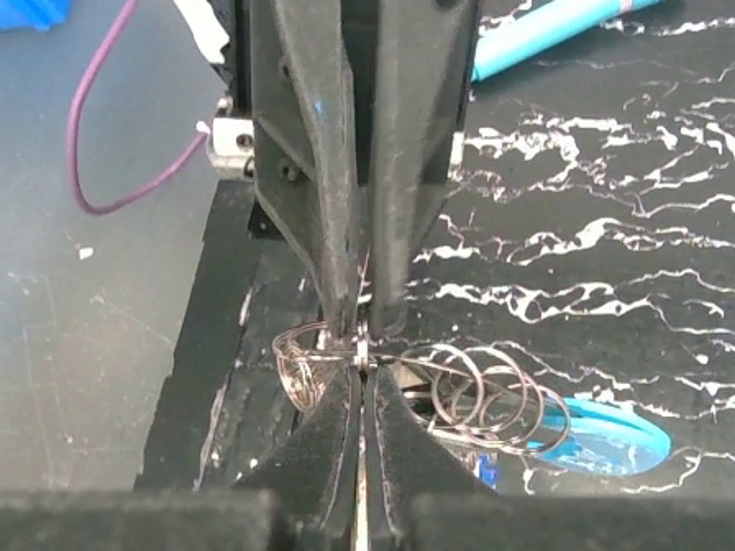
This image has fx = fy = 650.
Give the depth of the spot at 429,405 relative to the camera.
~47.5cm
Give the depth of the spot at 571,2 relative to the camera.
~54.8cm
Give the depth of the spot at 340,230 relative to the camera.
~14.1cm
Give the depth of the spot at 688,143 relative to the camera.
~51.1cm
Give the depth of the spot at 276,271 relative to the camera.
~55.3cm
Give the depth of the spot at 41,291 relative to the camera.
~60.3cm
